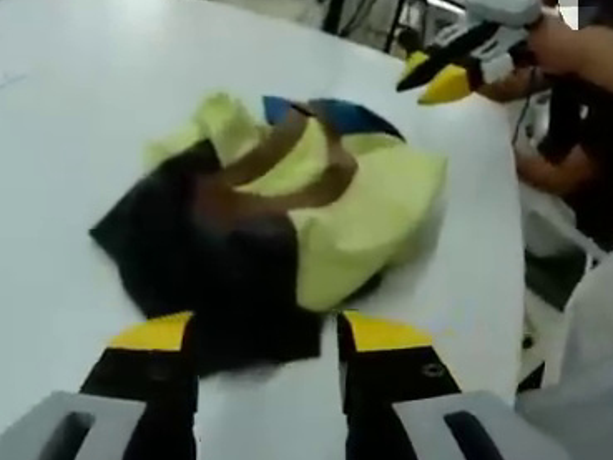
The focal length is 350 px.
Please compare the spot at pixel (155, 283) and the spot at pixel (138, 62) and say which is nearer to the camera. the spot at pixel (155, 283)
I need the depth offset of the spot at pixel (387, 65) relative to the spot at pixel (542, 14), please. 26.7cm
So how far away from us is the spot at pixel (246, 90) in this picture? 35.9cm
What is the distance between the spot at pixel (155, 283) and the spot at pixel (387, 65), measured point to point? 49.6cm
How far is the spot at pixel (246, 90) from the spot at pixel (102, 230)? 23.7cm
Is the spot at pixel (186, 334) located more distant from the camera compared to the spot at pixel (102, 230)? Answer yes or no. no
Please give distance of the spot at pixel (138, 62) from the spot at pixel (186, 334). 39.1cm
